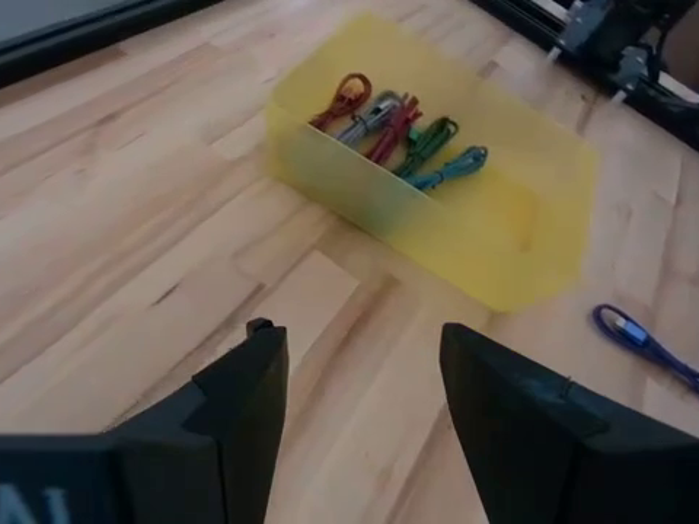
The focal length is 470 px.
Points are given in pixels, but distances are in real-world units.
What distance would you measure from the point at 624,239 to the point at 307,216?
1.125ft

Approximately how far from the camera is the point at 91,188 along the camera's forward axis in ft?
1.041

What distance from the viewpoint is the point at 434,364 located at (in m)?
0.337

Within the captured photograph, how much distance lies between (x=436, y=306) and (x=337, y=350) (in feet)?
0.305

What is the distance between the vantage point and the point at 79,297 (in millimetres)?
275

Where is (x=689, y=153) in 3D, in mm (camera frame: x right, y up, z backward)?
(468, 150, -666)

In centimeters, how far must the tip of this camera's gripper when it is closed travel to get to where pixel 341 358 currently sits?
20.9

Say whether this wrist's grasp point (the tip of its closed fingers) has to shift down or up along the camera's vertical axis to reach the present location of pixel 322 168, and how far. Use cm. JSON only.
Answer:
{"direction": "up", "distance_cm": 8.8}

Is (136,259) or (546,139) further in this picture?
(546,139)

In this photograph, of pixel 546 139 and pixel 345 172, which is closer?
pixel 345 172

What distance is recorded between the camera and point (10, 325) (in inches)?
10.01

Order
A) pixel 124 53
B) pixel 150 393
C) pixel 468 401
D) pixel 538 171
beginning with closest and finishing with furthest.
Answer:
1. pixel 468 401
2. pixel 150 393
3. pixel 124 53
4. pixel 538 171

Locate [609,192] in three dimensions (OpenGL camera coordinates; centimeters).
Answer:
(29.2, 7.8, -54.1)

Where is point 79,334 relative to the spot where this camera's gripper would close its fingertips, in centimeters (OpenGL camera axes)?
(-16.2, -2.2, -15.5)

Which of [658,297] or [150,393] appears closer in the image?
[150,393]

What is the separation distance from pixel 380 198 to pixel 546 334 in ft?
0.593

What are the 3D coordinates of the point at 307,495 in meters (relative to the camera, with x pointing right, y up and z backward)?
(-0.023, -0.131, -0.261)

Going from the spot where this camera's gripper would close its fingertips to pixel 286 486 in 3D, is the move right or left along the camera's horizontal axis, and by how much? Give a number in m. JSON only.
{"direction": "left", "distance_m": 0.041}

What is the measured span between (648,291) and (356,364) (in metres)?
0.324

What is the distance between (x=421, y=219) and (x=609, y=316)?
8.46 inches

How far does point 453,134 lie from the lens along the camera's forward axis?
0.457 meters

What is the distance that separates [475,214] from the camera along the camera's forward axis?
0.437 m

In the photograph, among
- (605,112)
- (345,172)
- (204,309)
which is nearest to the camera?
(204,309)

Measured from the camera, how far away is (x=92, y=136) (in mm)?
341

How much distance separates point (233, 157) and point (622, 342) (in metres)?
0.362

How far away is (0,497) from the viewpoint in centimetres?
3.3

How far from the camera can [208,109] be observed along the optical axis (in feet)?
1.306
